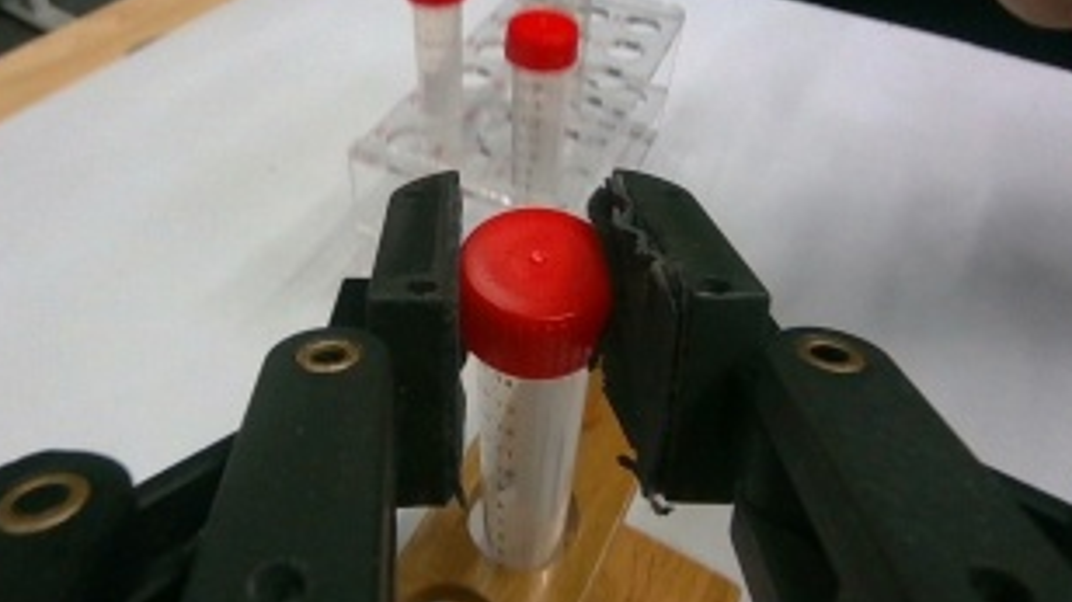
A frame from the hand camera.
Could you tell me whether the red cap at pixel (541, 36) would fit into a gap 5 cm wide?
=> Yes.
